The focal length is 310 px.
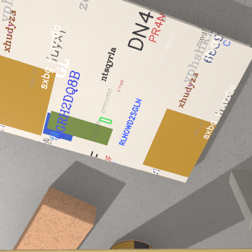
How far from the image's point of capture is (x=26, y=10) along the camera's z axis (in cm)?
25.0

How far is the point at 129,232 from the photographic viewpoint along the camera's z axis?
387 mm

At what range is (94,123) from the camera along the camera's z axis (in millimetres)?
297

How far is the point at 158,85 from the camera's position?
0.914 feet

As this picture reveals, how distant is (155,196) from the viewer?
0.359m

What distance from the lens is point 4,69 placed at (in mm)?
273

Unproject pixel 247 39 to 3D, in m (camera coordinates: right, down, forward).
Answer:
(0.108, -0.077, 0.273)

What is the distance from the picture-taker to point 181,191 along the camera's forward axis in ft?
1.164

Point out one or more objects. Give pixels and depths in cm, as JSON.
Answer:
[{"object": "book", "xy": [107, 80], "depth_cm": 27.7}, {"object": "box", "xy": [57, 223], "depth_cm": 34.0}]

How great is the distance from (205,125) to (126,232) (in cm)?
17.7

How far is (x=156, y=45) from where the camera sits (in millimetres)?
262

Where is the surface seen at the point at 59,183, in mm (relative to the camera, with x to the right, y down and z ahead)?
(-75, 65, 351)

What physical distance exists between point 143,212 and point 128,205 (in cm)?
2.1
